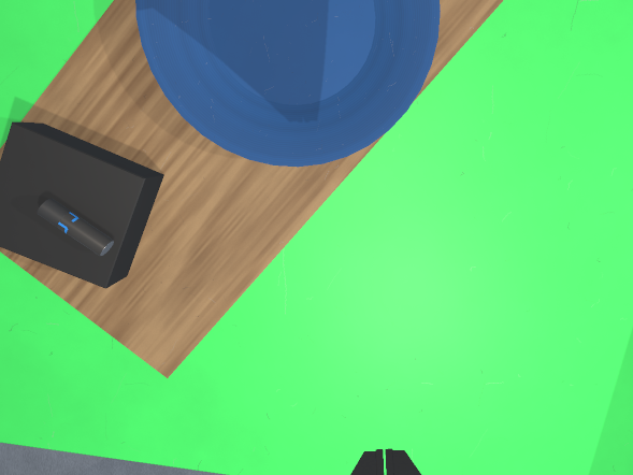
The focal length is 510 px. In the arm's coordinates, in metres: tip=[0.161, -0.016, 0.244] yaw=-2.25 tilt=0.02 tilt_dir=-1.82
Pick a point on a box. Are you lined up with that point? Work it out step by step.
Box: pixel (77, 187)
Going straight down, the gripper lands at: (370, 272)
Offset right in the image ≈ -0.206 m
Offset up in the image ≈ 0.080 m
Image right, in the arm's axes = (cos(yaw), sin(yaw)) = (cos(-2.25), sin(-2.25)) = (-0.628, -0.778)
Image up, in the arm's axes = (-sin(yaw), cos(yaw)) = (0.778, -0.628)
Move = offset right × image right + offset up × image up = -0.206 × (-0.628, -0.778) + 0.080 × (0.778, -0.628) = (0.192, 0.110) m
Target = tip + move = (0.161, -0.016) + (0.192, 0.110) = (0.353, 0.094) m
Distance to move = √(0.192² + 0.110²) = 0.221 m
Lined up (within 0.02 m)? 0.221 ≥ 0.02, so no
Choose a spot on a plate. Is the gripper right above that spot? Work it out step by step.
Plate: pixel (289, 45)
Going straight down, the gripper lands at: (370, 272)
Offset right in the image ≈ -0.055 m
Offset up in the image ≈ 0.177 m
Image right, in the arm's axes = (cos(yaw), sin(yaw)) = (cos(-2.25), sin(-2.25)) = (-0.628, -0.778)
Image up, in the arm's axes = (-sin(yaw), cos(yaw)) = (0.778, -0.628)
Move = offset right × image right + offset up × image up = -0.055 × (-0.628, -0.778) + 0.177 × (0.778, -0.628) = (0.172, -0.068) m
Target = tip + move = (0.161, -0.016) + (0.172, -0.068) = (0.333, -0.084) m
Distance to move = √(0.172² + (-0.068)²) = 0.185 m
Lined up (within 0.02 m)? 0.185 ≥ 0.02, so no
